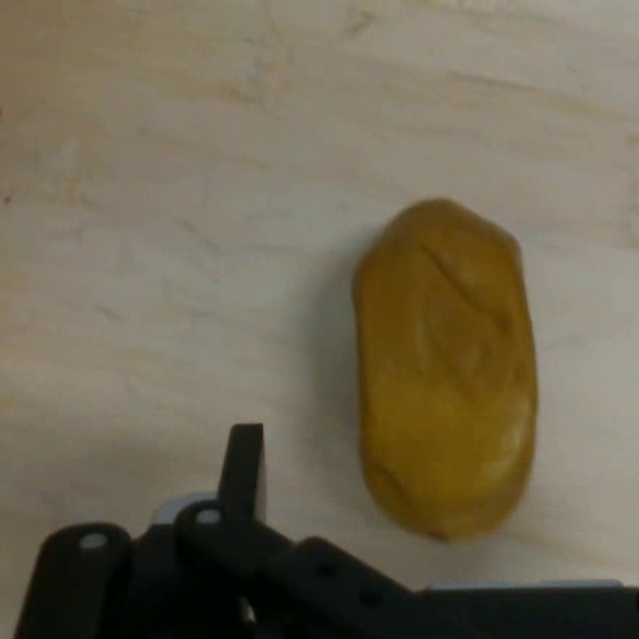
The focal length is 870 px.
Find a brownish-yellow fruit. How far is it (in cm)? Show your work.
Location: (445, 339)
Endpoints: (438, 199), (455, 536)
Size in pixels = √((455 − 438)² + (536 − 199)²) = 337 px
Actual size ≈ 8.8 cm
Depth = focal length × actual size / size in pixels = 870 × 8.8 / 337 = 22.7 cm
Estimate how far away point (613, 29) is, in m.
0.29
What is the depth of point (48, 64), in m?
0.29
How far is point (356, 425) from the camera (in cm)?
25.7
